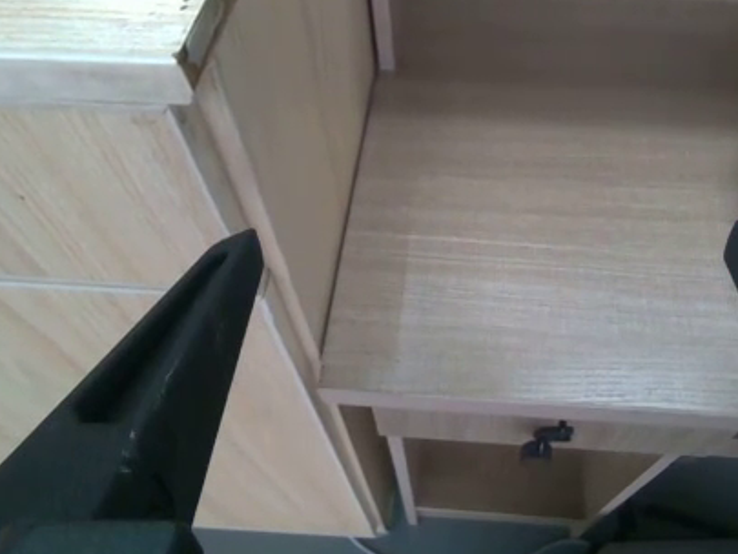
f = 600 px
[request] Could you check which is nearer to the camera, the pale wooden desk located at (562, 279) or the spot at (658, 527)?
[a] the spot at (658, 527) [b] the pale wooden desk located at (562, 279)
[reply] b
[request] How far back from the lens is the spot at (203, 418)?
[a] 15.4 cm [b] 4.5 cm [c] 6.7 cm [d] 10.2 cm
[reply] d
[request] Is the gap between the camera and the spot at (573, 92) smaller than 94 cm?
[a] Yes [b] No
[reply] a
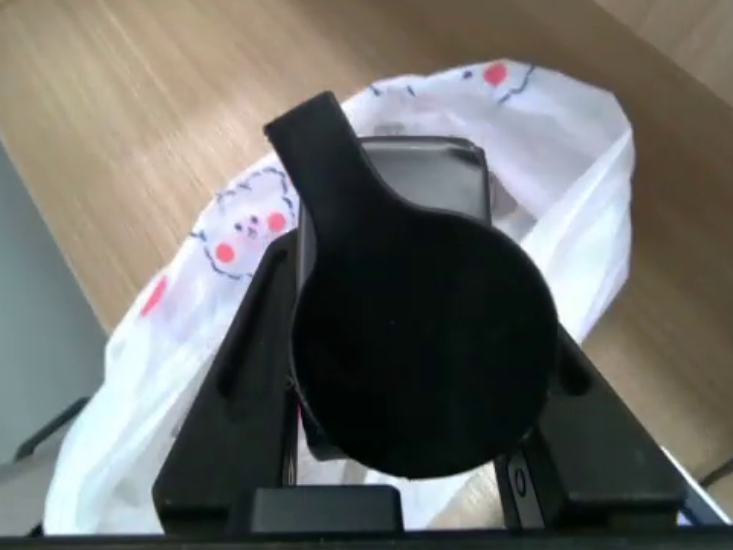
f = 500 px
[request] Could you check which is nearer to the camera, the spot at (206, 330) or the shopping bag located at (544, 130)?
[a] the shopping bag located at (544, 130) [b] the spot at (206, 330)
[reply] b
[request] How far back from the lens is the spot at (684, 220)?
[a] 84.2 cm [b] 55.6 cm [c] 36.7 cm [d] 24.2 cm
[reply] c
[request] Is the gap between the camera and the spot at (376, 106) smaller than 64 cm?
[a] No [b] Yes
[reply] b
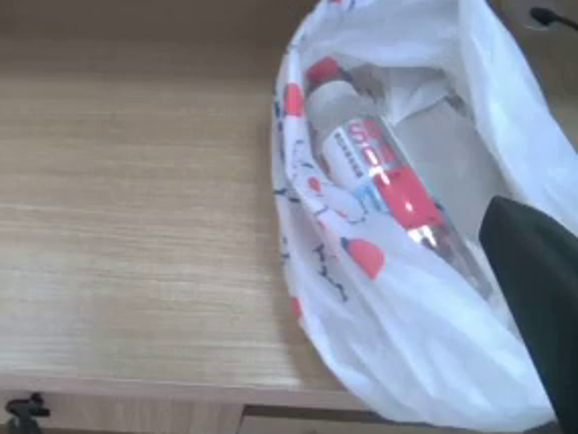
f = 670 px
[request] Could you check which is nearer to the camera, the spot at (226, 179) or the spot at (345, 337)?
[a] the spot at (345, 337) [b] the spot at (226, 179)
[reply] a
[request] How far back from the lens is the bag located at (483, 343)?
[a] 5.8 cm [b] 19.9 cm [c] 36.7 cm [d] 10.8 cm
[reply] c
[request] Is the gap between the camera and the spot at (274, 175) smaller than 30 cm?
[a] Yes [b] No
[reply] b
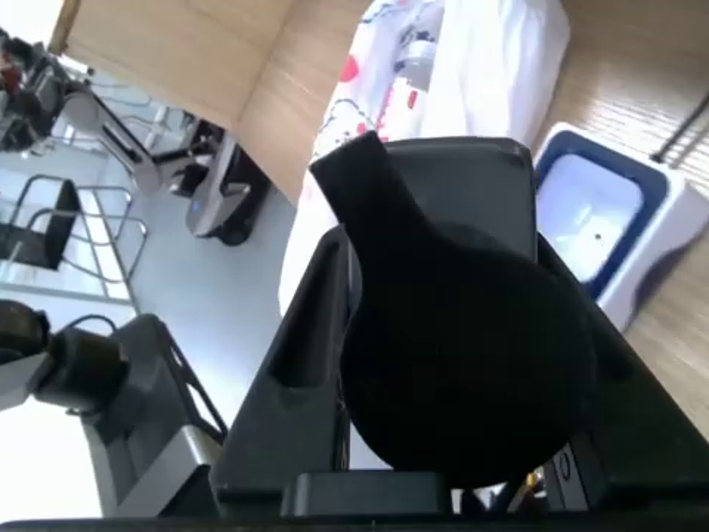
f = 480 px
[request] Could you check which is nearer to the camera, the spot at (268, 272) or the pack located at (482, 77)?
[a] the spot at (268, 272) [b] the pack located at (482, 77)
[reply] b
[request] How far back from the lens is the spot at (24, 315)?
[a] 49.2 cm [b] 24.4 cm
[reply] a
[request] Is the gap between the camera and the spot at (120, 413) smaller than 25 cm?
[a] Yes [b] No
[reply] b
